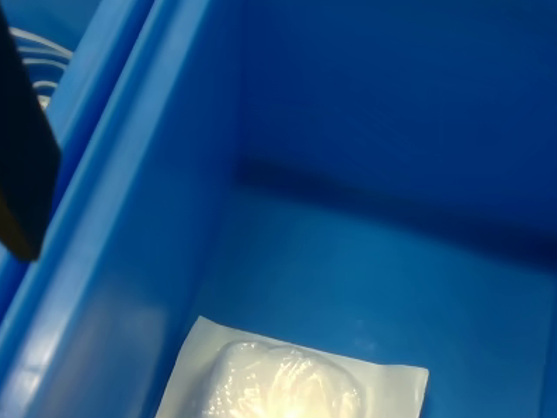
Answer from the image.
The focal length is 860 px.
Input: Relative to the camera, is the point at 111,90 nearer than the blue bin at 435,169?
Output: yes
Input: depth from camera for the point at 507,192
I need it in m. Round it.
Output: approx. 0.31 meters
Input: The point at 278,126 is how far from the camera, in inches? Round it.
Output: approx. 12 inches
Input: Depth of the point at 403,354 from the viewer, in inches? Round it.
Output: approx. 12 inches
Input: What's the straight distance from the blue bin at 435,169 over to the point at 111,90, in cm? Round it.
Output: approx. 14 centimeters
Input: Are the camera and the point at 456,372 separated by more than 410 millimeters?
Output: no
